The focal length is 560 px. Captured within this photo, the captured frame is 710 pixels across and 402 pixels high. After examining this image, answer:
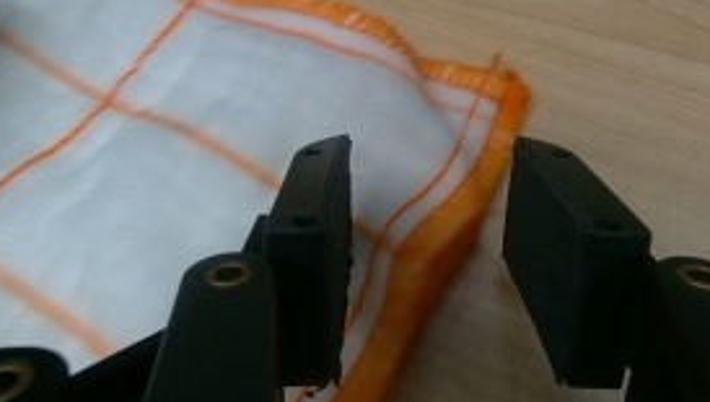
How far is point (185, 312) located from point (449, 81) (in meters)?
0.087

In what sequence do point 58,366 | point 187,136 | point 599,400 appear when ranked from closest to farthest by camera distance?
point 58,366 → point 599,400 → point 187,136

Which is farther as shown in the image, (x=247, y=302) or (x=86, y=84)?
(x=86, y=84)

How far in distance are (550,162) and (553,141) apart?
0.041 m

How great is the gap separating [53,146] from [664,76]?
14.3 cm

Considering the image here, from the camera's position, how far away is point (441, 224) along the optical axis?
11.2cm

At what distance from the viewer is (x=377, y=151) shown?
11.6cm

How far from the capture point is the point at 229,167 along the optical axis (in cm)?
11.9

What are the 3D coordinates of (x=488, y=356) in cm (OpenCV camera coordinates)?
(2.6, 2.9, 10.8)

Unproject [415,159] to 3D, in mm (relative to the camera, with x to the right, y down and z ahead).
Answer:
(13, -9, 118)

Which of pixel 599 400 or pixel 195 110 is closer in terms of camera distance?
pixel 599 400

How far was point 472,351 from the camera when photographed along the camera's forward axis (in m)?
0.109

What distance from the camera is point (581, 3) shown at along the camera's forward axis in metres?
0.141

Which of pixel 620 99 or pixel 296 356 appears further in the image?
pixel 620 99

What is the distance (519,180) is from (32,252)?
0.321 feet

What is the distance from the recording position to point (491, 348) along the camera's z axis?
0.109m

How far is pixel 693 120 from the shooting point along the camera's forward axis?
12.4 centimetres

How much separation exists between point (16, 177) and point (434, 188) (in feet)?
0.301

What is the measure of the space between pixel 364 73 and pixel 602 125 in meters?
0.056

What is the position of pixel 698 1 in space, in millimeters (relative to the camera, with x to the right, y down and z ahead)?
(88, -51, 138)

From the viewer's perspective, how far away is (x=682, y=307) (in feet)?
0.206

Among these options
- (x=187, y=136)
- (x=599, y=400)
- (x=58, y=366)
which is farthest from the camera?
(x=187, y=136)

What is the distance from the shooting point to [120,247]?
115 millimetres
